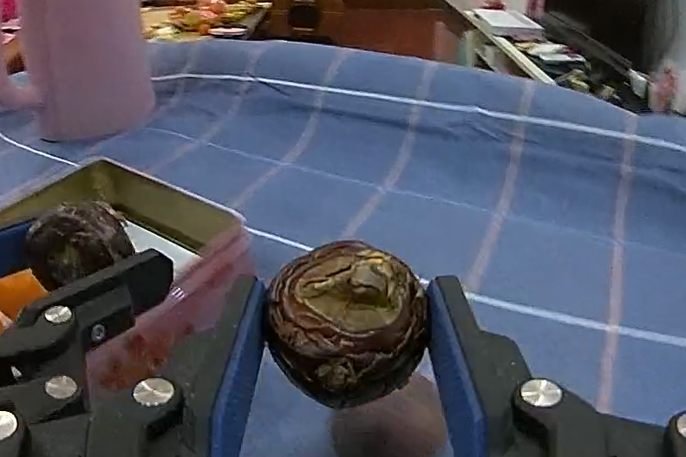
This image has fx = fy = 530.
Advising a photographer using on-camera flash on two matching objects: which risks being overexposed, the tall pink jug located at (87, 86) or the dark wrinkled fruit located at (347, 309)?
The dark wrinkled fruit

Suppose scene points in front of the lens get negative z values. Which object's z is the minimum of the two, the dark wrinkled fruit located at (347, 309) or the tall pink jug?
The tall pink jug

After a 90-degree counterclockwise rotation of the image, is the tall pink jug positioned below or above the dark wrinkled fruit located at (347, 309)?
Below

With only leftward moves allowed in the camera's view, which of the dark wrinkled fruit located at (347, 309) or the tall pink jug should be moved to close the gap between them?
The dark wrinkled fruit

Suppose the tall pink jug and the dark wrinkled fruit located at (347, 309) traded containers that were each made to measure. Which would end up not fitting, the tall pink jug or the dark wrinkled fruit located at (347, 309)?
The tall pink jug

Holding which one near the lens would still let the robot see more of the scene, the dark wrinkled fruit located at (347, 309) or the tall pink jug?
The dark wrinkled fruit

